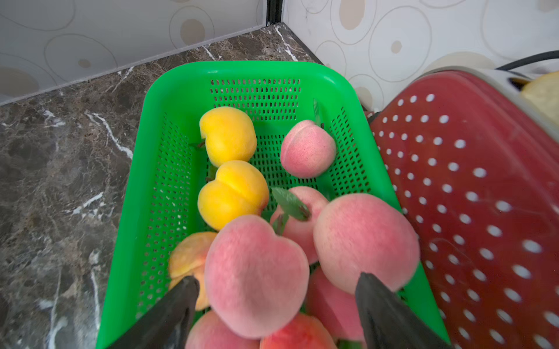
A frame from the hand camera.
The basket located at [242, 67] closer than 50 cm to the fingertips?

yes

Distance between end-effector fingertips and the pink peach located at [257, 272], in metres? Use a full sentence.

Distance from the claw tips to the pink peach located at [257, 272] is estimated at 0.037 m.

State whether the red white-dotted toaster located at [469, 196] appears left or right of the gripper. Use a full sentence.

To grasp the red white-dotted toaster located at [469, 196], the jaws have to slide right.

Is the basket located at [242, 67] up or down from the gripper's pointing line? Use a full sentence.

For pointing at the basket located at [242, 67], the required vertical shift in the tool frame is up.

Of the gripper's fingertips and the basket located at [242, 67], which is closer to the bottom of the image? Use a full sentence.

The gripper's fingertips are closer to the bottom edge than the basket located at [242, 67].

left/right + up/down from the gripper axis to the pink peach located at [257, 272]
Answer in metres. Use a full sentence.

Aligning the claw with the pink peach located at [257, 272] in the gripper's frame takes 0.015 m to the left and 0.024 m down.

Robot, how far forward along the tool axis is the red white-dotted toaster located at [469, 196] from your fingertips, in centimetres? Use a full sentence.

The forward offset of the red white-dotted toaster located at [469, 196] from the gripper's fingertips along the gripper's axis is 6.2 cm.

